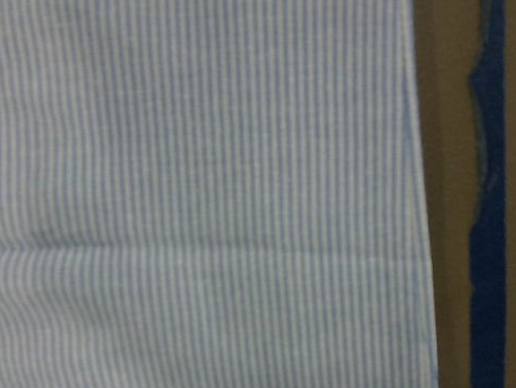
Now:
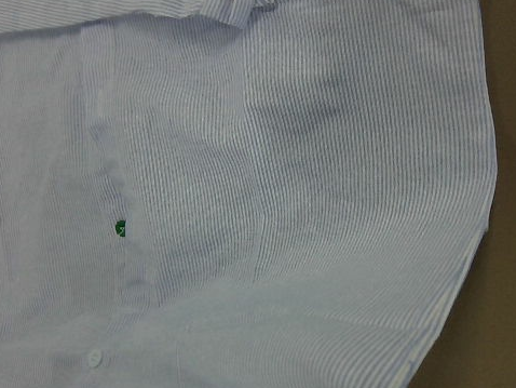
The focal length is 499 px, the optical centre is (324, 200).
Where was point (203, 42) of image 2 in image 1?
out of view
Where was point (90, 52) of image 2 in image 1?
out of view
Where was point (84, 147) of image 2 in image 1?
out of view
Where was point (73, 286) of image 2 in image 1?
out of view
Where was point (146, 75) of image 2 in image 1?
out of view
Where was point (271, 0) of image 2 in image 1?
out of view
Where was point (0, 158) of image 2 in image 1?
out of view
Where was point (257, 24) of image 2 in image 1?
out of view
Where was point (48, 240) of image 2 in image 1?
out of view
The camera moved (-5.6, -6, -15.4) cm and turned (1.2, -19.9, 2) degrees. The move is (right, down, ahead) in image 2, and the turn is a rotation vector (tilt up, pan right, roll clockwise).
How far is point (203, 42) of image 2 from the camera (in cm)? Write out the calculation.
Match in image 1: out of view, so can't triangulate
Depth by eye ~ 32.1 cm
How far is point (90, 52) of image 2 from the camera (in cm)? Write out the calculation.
Match in image 1: out of view, so can't triangulate
Depth by eye ~ 35.2 cm
